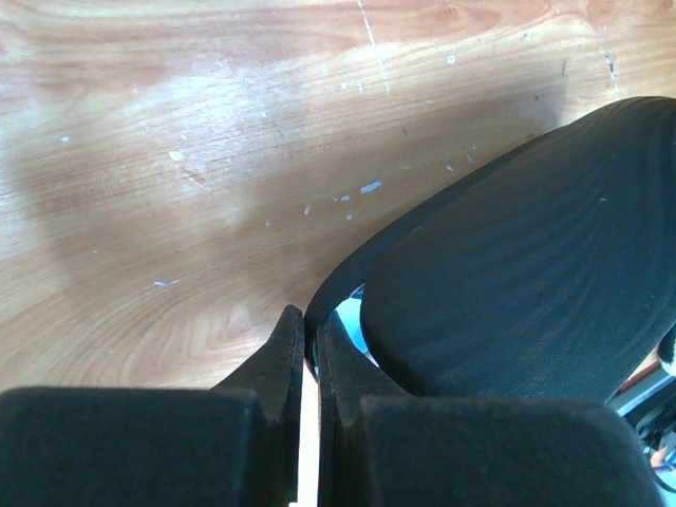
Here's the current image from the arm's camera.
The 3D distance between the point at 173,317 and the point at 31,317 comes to 4.0 centimeters.
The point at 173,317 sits 14.6 centimeters from the camera.
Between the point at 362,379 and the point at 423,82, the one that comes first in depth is the point at 362,379.
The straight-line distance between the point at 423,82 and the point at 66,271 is 13.2 centimeters.
